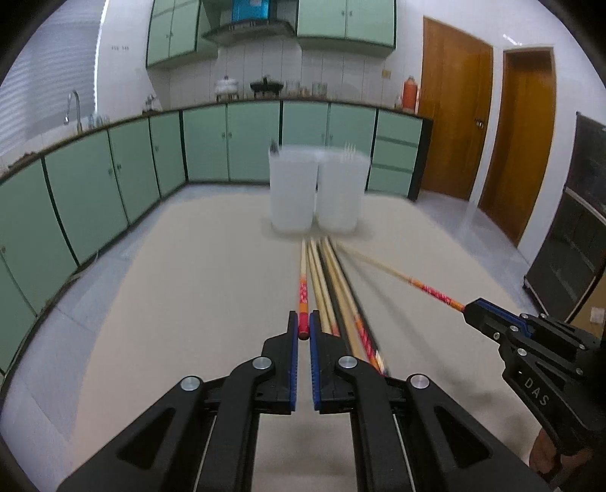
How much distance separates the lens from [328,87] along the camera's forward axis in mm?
1756

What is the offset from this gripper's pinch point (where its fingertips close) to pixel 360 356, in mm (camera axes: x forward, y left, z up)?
(66, -54, -57)

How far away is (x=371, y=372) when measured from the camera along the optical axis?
7.3 cm

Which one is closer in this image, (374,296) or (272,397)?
(272,397)

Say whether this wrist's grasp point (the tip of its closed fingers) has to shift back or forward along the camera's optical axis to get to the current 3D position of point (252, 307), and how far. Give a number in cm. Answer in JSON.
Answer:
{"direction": "forward", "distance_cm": 11.3}

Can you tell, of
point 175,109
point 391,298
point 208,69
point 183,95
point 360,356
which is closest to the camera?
point 360,356

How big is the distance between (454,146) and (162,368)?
273.6cm

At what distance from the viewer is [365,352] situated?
205 mm

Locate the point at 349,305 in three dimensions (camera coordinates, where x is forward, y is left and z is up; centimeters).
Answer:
(25.1, -5.2, -5.4)

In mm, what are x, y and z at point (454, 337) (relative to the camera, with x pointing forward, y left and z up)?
(212, -174, -92)

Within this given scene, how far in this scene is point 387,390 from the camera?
0.207ft

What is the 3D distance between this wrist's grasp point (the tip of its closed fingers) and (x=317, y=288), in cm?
13.8

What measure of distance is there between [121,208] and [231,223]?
4.416 ft

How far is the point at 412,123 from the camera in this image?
4.645 feet

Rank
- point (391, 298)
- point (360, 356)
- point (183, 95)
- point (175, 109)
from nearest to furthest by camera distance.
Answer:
point (360, 356)
point (391, 298)
point (175, 109)
point (183, 95)

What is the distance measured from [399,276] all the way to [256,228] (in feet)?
0.76

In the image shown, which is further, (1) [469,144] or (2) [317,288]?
(1) [469,144]

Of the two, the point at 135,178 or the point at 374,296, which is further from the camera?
the point at 135,178

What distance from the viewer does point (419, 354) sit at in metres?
0.20

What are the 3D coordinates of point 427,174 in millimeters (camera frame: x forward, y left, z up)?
(2114, -1334, 888)

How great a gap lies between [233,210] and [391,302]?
32.1cm

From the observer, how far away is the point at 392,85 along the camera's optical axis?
163.5 centimetres

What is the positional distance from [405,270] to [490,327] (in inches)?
7.55

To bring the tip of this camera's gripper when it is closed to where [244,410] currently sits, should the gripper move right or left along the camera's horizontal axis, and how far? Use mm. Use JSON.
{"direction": "left", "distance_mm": 17}

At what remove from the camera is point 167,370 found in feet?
0.56

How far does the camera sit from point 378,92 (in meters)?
1.71

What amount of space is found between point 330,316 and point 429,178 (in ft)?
8.19
